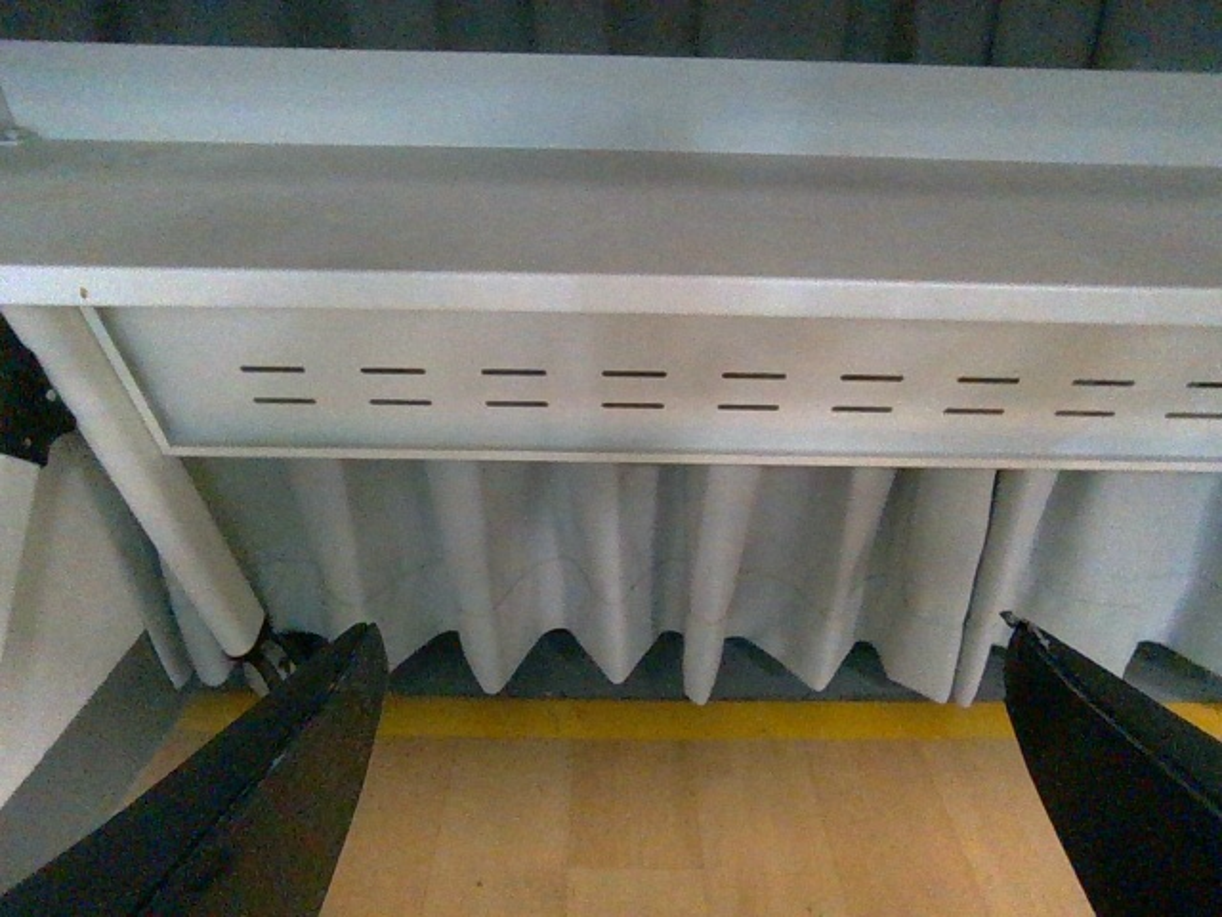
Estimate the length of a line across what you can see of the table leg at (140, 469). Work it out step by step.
True size ≈ 4.2 cm
Edges: (115, 485), (163, 455)
Apparent size = √((163 − 115)² + (485 − 455)²) = 57 px
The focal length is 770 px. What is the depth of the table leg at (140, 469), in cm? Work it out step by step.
Depth = focal length × true size ÷ apparent size = 770 × 4.2 ÷ 57 = 56.7 cm
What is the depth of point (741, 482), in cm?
68.0
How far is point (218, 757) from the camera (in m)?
0.073
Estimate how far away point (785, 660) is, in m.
0.829
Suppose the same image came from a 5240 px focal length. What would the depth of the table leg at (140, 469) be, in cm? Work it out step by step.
Depth = focal length × true size ÷ apparent size = 5240 × 4.2 ÷ 57 = 386.1 cm
